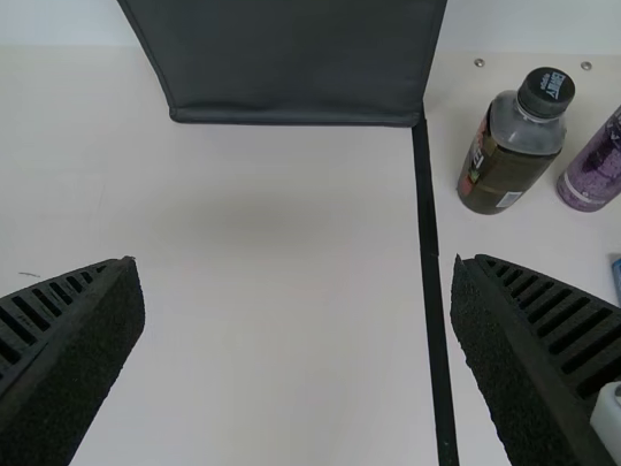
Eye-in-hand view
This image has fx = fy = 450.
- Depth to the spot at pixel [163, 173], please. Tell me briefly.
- That's 52 centimetres.
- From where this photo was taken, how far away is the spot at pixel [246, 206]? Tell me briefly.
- 50 centimetres from the camera.
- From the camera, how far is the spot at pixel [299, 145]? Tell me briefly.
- 53 centimetres.
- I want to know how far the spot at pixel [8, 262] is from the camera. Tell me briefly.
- Roughly 48 centimetres.
